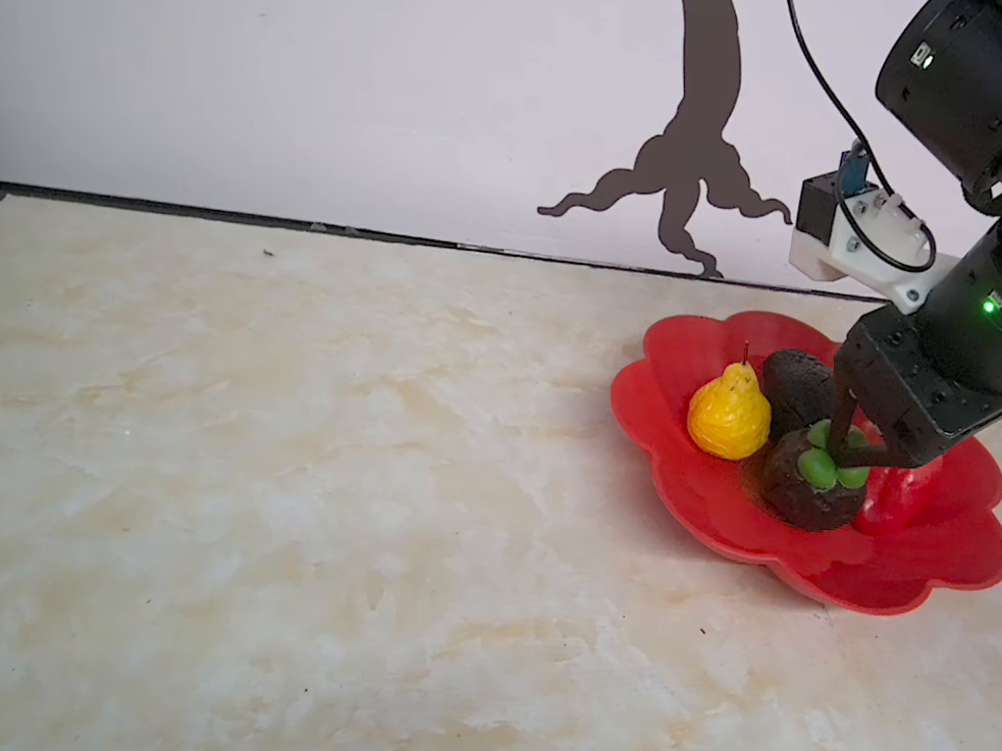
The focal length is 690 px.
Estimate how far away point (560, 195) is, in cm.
62.6
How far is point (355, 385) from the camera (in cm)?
44.5
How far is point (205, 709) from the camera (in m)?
0.287
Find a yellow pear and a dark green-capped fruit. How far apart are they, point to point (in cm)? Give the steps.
Yellow pear: pixel (728, 421), depth: about 44.1 cm
Dark green-capped fruit: pixel (803, 493), depth: about 40.5 cm
Difference in the image plane: about 5.6 cm
Depth difference = 44.1 - 40.5 = 3.6 cm
Distance = sqrt(difference in the image plane^2 + depth difference^2) = sqrt(5.6^2 + 3.6^2) = 6.7 cm
